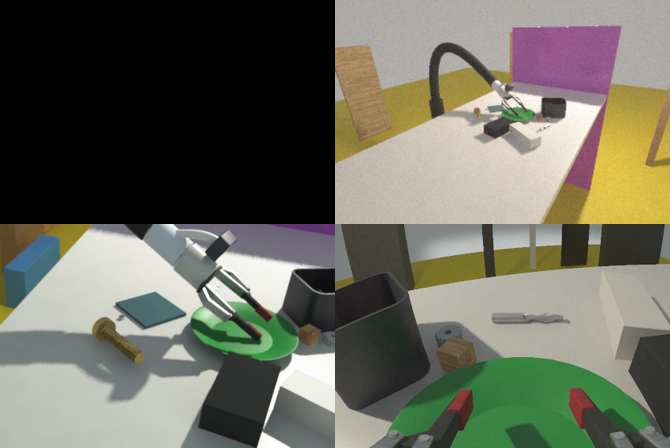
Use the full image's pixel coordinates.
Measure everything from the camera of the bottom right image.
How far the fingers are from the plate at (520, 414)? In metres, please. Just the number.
0.031
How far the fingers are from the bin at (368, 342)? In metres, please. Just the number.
0.127
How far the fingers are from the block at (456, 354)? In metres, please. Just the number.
0.080
